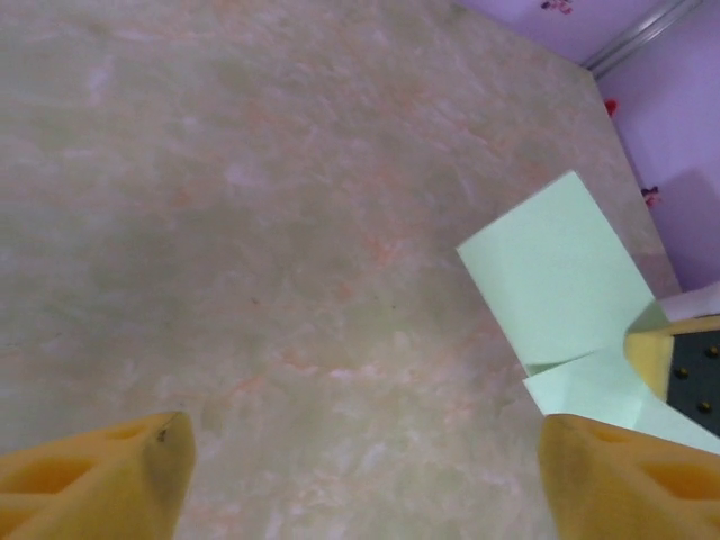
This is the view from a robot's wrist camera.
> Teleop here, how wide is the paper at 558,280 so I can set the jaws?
87 mm
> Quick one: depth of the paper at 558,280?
269 mm
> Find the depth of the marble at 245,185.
302 mm
